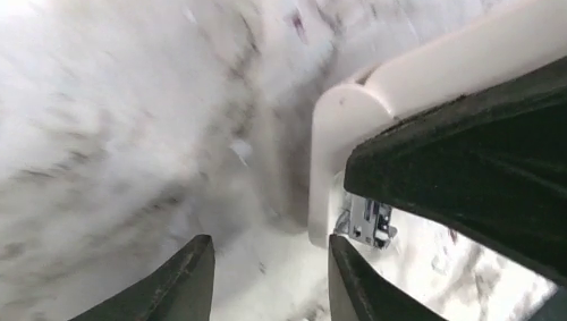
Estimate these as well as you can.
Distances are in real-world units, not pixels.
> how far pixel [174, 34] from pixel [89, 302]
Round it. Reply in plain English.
~8 cm
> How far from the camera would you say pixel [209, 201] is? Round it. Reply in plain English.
16 cm from the camera.
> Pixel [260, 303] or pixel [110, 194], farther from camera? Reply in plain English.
Pixel [260, 303] lies farther out.
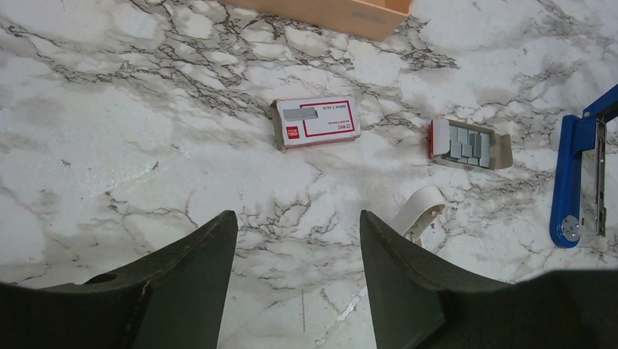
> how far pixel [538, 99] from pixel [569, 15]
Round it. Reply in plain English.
~14 cm
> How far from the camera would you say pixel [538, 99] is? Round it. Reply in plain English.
36 cm from the camera.
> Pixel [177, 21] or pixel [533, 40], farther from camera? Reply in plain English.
Pixel [533, 40] lies farther out.
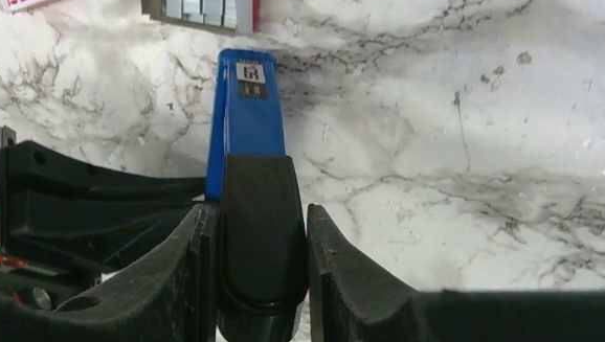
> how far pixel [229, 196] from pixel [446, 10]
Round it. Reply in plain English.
~15 cm
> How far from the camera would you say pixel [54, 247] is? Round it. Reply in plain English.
23 cm from the camera.
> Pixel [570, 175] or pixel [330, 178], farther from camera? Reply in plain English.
Pixel [330, 178] lies farther out.
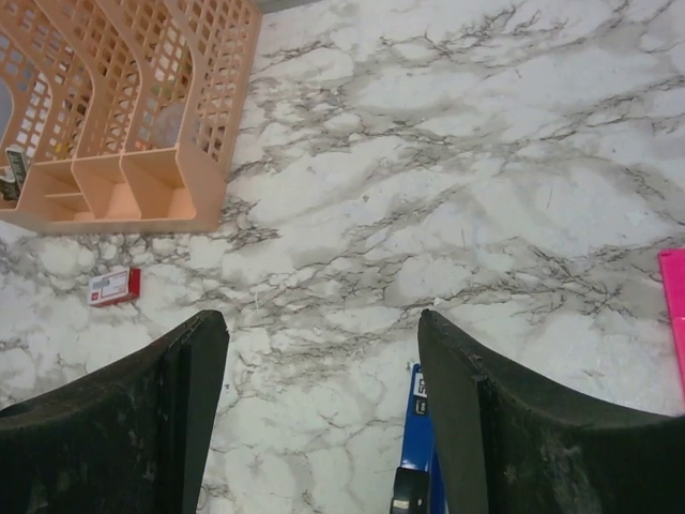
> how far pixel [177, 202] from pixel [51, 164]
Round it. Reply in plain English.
~16 cm
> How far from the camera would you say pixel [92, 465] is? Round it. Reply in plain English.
7 cm from the camera.
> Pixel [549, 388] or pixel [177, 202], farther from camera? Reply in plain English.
Pixel [177, 202] lies farther out.
